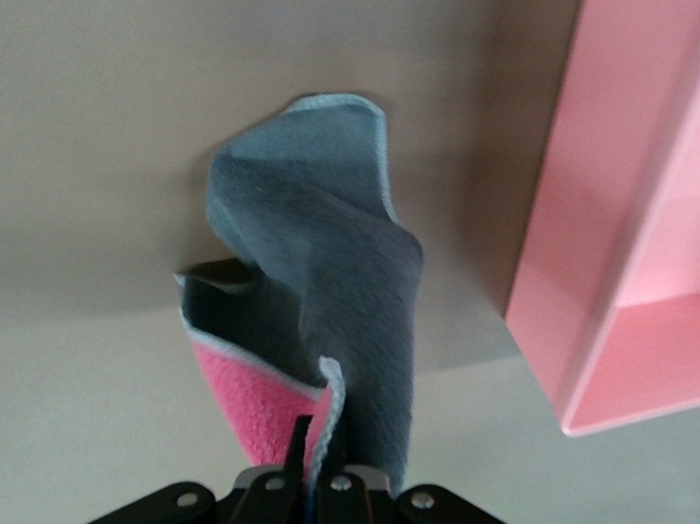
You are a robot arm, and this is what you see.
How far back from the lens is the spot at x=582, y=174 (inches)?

About 10.9 inches.

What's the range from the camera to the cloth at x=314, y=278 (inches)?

It's 7.3 inches away.

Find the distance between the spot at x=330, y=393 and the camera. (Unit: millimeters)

Around 148 millimeters.

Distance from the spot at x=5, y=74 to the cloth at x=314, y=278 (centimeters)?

Looks like 17.0 centimeters.

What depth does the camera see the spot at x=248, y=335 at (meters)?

Somewhere near 0.295 meters.

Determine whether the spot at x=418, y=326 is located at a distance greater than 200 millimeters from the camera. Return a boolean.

true

